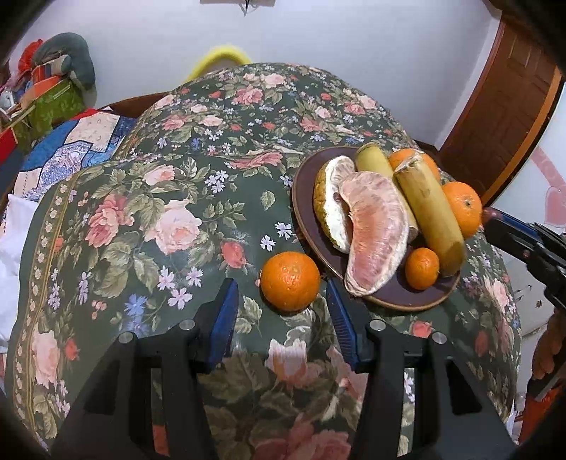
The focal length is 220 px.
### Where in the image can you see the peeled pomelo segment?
(375, 230)

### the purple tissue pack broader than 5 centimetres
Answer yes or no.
Can't see any purple tissue pack.

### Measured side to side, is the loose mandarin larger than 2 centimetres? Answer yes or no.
Yes.

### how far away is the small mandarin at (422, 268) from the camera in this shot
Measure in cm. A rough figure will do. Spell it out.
Fourteen centimetres.

